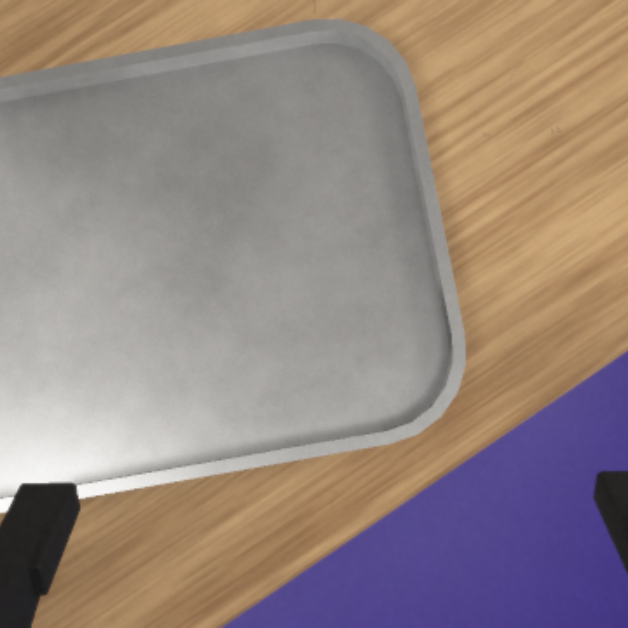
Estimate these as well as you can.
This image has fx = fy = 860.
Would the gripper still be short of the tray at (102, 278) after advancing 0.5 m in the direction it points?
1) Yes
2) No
2)
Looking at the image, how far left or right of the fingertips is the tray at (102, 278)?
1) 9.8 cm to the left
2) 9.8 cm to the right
1)
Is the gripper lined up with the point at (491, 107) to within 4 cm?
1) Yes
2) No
2)
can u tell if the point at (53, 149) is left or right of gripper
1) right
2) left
2)
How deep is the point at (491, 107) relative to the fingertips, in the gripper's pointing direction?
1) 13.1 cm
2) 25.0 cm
2)
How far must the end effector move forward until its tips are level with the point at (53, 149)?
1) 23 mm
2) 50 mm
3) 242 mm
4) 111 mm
3)
